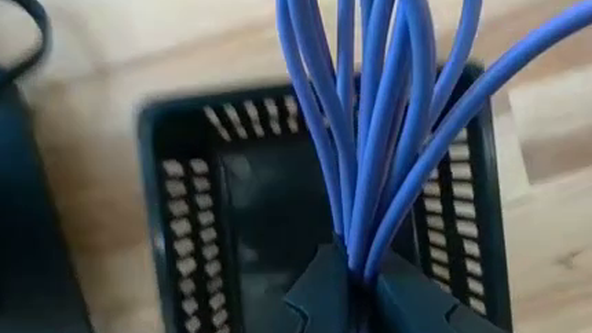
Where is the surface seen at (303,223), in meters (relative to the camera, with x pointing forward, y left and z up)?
(0.200, -0.004, -0.026)

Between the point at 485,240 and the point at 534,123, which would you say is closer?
the point at 485,240

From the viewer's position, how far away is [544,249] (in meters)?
0.204

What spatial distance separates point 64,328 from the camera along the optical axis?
18.0cm

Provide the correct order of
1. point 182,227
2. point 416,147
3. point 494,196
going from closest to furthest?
point 416,147, point 494,196, point 182,227

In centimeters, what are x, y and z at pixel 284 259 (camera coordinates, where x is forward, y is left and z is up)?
(20.0, 0.5, -4.2)

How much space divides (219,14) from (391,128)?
0.144 m

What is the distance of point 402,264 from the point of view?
8.9cm

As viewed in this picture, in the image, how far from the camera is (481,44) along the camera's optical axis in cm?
20.3

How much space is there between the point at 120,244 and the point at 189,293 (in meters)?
0.057

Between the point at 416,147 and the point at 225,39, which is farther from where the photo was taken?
the point at 225,39

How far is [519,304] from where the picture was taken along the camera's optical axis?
205 mm

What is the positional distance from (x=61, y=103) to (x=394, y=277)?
181 mm

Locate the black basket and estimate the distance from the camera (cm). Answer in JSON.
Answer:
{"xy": [200, 202], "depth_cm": 18.4}

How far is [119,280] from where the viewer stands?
205 millimetres

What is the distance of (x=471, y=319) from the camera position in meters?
0.066

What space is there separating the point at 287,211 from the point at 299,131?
0.036 meters

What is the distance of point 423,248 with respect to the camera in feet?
0.622
